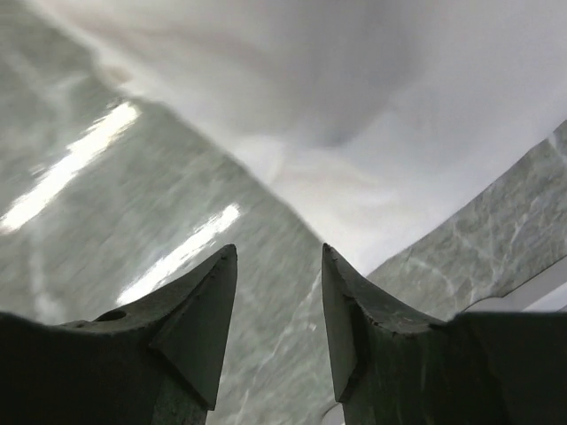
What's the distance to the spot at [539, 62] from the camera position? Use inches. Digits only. 8.4
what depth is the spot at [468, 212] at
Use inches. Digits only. 10.1
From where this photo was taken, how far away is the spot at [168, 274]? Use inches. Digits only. 9.1
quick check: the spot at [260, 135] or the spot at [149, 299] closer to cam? spot at [149, 299]
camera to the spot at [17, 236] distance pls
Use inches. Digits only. 7.9
